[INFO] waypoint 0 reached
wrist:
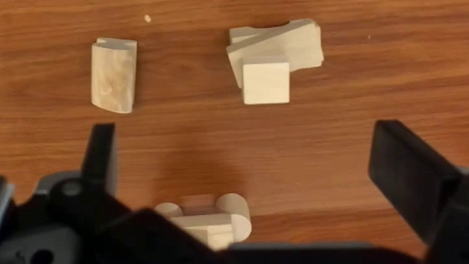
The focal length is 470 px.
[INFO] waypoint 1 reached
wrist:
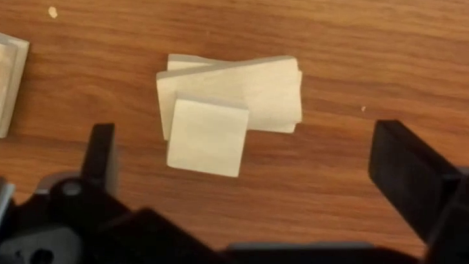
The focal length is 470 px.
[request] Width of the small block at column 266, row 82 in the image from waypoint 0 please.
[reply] 33 mm
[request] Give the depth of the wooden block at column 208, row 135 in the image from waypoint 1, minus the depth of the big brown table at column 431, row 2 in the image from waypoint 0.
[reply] -142 mm
